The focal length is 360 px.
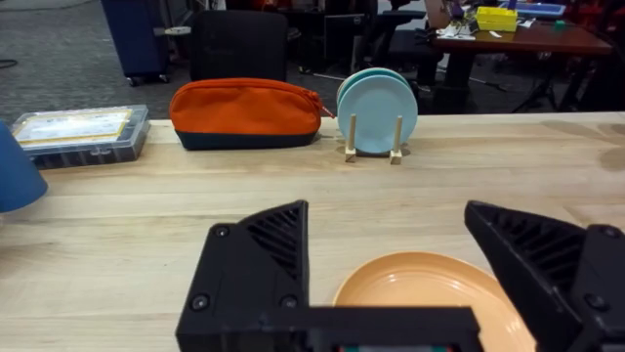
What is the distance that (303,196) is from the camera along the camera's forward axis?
476 millimetres

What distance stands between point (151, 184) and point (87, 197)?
82 mm

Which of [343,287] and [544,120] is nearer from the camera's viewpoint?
[343,287]

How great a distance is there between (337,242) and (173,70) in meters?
3.622

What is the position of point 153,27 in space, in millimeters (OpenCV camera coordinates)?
(-1347, -1310, 3073)

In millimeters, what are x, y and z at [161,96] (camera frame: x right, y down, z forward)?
(-1259, -707, 3025)

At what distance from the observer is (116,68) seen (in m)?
3.575

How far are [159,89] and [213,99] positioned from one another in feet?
9.695

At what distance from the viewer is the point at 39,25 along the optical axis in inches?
193.65

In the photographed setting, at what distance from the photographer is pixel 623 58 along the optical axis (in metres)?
2.133

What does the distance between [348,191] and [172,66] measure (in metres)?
3.655

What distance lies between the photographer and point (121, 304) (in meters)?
0.342

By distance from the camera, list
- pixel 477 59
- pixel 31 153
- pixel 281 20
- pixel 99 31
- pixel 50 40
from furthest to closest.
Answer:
pixel 99 31 > pixel 50 40 > pixel 477 59 > pixel 281 20 > pixel 31 153

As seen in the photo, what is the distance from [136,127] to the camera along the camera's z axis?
0.569m

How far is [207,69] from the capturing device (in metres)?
1.560

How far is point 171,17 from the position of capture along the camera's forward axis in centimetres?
357.8

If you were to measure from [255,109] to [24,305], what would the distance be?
14.28 inches

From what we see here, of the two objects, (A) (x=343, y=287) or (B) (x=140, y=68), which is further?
(B) (x=140, y=68)

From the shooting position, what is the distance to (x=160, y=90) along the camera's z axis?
314.3cm

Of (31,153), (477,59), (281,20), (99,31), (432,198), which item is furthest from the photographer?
(99,31)

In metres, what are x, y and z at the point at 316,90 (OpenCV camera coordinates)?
(0.062, -0.764, 3.050)

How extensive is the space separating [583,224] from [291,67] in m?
3.359

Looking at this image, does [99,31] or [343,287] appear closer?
[343,287]
